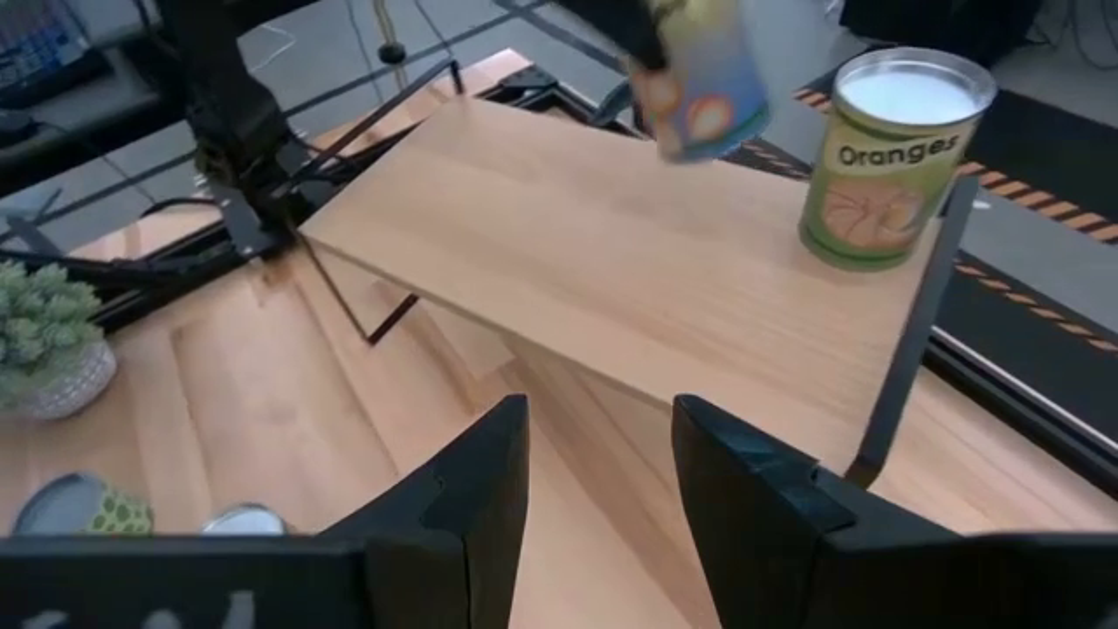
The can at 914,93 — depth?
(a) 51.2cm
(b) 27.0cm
b
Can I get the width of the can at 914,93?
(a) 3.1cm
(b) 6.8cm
b
